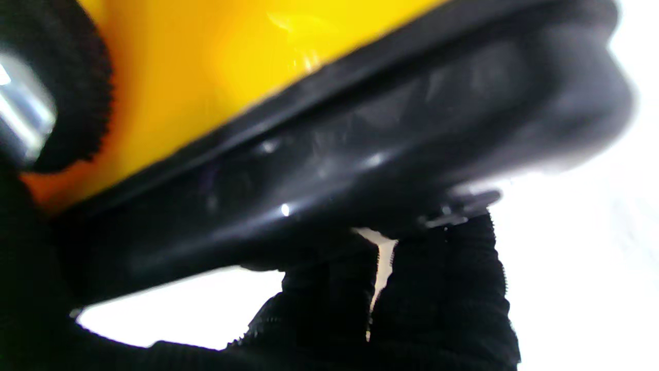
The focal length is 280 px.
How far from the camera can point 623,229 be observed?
0.15m

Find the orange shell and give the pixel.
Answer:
(216,67)

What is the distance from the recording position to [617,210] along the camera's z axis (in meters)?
0.16

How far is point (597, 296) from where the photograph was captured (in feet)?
0.55

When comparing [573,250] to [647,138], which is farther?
[573,250]

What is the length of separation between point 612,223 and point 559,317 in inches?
3.29

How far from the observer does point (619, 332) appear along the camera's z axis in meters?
0.15

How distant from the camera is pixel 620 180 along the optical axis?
0.16 metres

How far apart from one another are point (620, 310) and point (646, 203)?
5.9 cm

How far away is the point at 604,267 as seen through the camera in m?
0.16

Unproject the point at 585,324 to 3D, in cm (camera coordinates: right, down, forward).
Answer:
(16.4, 8.5, 17.4)

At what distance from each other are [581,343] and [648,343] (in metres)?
0.05

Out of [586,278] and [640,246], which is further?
[586,278]

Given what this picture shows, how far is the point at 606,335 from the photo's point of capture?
0.16 m

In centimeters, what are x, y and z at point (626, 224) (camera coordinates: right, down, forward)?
(16.5, 1.9, 15.2)

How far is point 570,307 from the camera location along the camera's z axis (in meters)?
0.19
